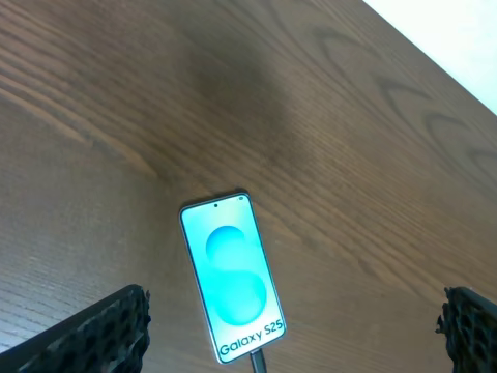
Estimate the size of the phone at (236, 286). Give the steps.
Actual size ≈ 14.5 cm
Edges: (213, 199), (253, 349)
Size in the image = √((253 − 213)² + (349 − 199)²) = 155 px
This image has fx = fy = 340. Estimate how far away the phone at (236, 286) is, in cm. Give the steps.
Distance from the camera = focal length × actual size / size in the image = 340 × 14.5 / 155 = 31.8 cm
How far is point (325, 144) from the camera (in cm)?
40.0
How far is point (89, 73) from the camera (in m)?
0.291
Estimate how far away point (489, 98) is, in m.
0.563
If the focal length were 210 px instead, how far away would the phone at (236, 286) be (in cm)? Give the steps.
Distance from the camera = focal length × actual size / size in the image = 210 × 14.5 / 155 = 19.6 cm
